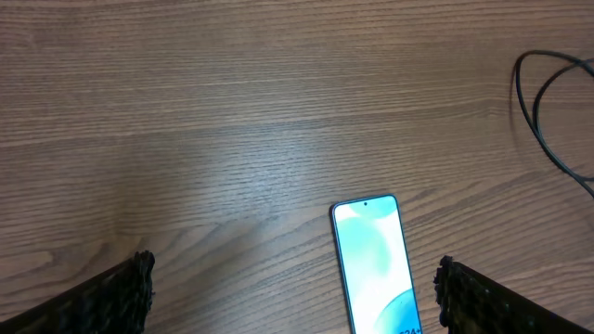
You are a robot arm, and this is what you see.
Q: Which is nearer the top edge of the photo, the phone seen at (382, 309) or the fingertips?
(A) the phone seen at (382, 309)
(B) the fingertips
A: (B) the fingertips
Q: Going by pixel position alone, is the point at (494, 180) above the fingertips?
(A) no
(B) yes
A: (B) yes
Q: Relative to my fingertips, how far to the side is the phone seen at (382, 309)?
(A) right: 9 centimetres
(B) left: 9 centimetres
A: (A) right: 9 centimetres
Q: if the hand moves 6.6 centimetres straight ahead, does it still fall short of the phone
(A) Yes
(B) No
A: (A) Yes
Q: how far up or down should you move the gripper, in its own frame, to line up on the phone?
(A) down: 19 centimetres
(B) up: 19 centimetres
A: (A) down: 19 centimetres
